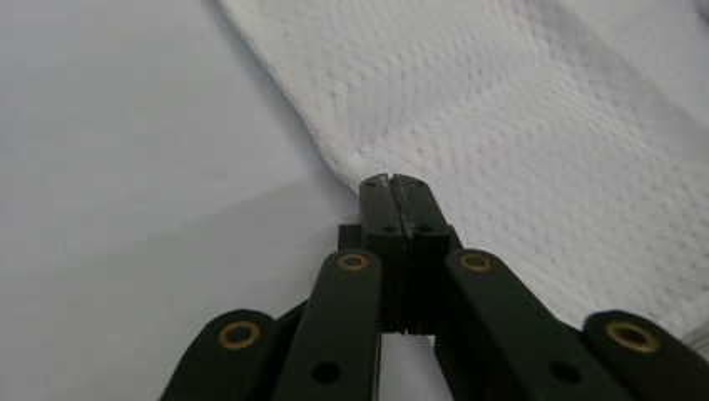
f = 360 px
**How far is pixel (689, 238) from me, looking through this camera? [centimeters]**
15 centimeters

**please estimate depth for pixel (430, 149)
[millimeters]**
121 millimeters

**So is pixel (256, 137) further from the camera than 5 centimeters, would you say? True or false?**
true

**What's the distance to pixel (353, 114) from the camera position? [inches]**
4 inches

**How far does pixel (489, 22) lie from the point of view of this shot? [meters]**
0.16 meters

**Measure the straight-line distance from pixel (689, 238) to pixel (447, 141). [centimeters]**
11 centimeters

